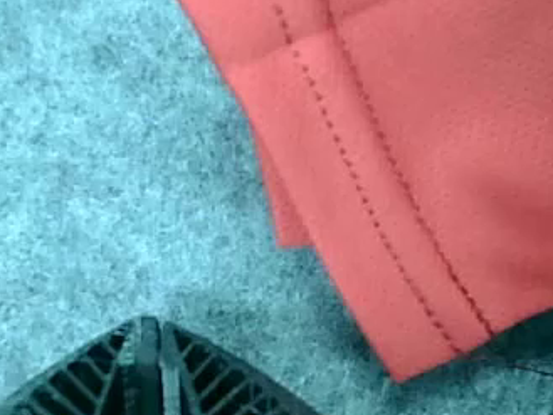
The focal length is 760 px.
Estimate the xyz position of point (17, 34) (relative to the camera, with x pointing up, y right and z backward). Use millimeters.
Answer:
(38, -56, -162)

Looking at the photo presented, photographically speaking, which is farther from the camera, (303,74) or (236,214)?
(236,214)

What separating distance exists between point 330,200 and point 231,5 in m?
0.035

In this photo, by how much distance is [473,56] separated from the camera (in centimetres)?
12.4

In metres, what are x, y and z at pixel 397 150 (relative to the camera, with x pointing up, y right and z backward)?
(0.009, 0.020, -0.128)

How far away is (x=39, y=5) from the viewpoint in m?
0.163

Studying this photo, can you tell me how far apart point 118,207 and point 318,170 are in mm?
55

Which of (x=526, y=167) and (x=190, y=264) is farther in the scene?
(x=190, y=264)

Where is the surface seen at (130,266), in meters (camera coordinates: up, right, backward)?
(-0.013, -0.032, -0.163)

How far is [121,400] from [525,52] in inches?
3.29

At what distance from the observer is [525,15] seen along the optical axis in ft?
0.400

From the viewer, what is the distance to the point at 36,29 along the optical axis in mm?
162

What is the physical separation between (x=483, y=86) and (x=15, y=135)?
3.75 inches

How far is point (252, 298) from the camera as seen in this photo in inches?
6.55

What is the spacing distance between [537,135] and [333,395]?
0.237 feet

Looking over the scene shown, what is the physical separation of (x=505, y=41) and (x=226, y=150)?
6.5 centimetres

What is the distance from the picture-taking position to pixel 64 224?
16.1 cm

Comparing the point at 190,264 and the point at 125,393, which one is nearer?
the point at 125,393

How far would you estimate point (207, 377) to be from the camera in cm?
12.1

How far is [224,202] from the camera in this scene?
16.7 centimetres

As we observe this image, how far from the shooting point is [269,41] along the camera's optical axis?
0.123 metres
